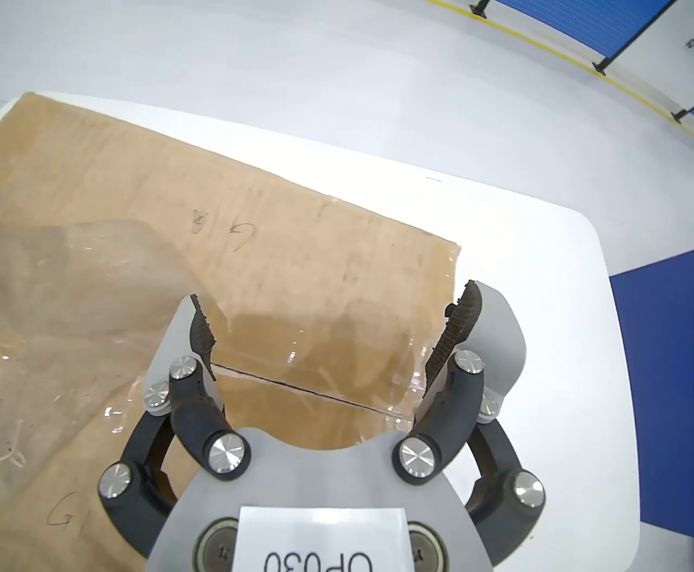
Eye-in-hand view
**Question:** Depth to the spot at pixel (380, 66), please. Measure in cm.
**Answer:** 146.5 centimetres

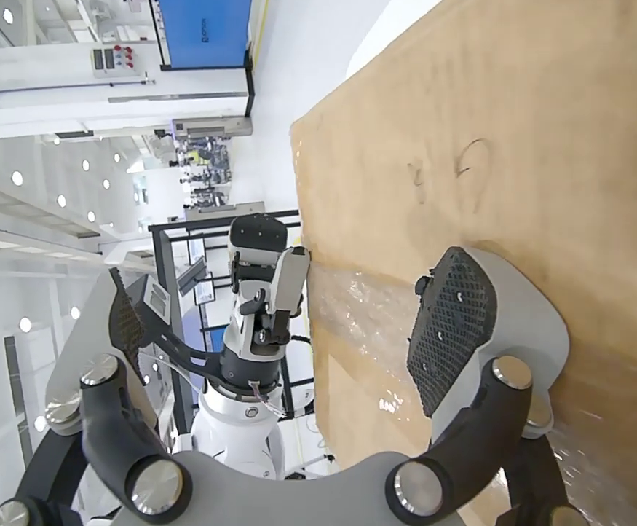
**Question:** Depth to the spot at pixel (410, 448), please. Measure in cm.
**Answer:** 15.5 centimetres

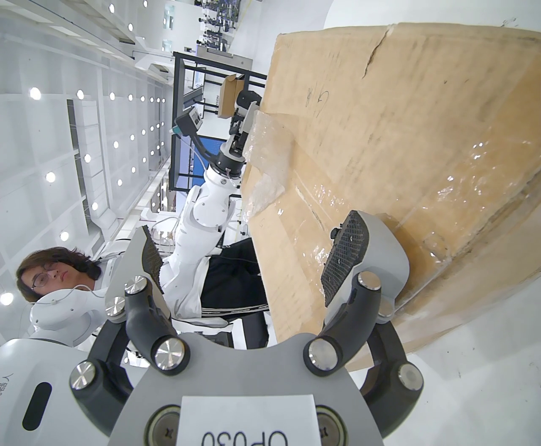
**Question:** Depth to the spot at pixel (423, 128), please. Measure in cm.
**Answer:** 7.4 centimetres

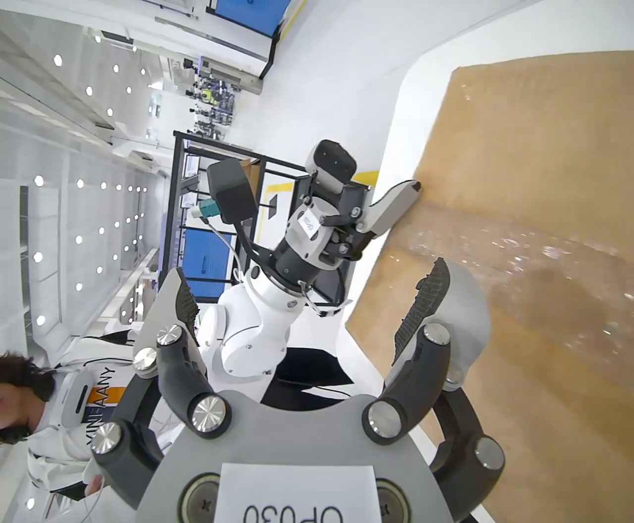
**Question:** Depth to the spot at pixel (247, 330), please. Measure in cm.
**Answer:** 26.8 centimetres

